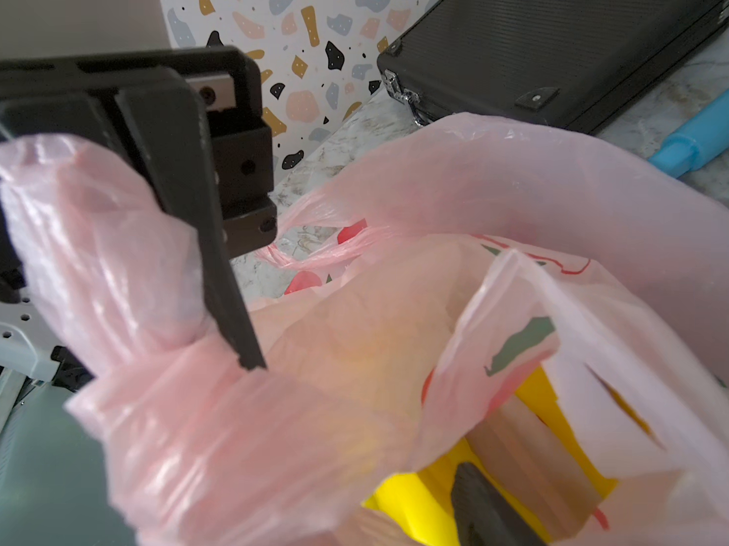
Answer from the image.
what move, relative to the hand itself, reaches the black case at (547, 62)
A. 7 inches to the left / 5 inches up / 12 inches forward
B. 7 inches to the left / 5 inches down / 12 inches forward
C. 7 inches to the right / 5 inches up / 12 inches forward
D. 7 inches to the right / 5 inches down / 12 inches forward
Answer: C
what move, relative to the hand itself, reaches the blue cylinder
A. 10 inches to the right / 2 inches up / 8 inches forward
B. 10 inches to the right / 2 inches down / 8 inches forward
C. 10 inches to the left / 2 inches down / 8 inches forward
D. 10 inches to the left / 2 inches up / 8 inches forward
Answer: A
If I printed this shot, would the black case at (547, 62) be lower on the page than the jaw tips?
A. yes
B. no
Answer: B
